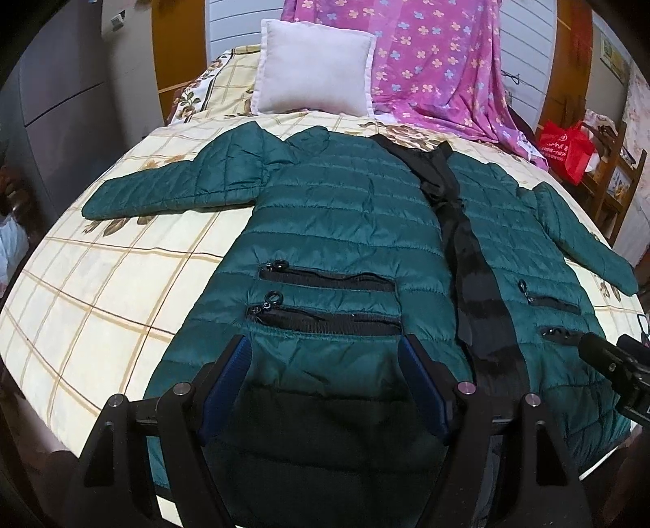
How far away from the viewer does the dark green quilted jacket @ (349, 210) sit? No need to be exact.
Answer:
259 mm
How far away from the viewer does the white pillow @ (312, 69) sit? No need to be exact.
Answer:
605 mm
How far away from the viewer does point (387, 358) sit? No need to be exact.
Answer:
146 mm
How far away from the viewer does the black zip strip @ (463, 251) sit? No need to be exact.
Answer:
218 mm
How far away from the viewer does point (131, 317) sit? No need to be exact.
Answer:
195 mm
